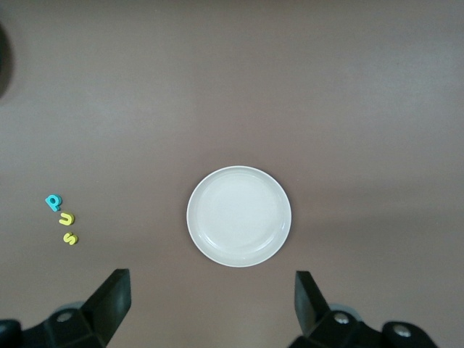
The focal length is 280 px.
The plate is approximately 198 mm in width.
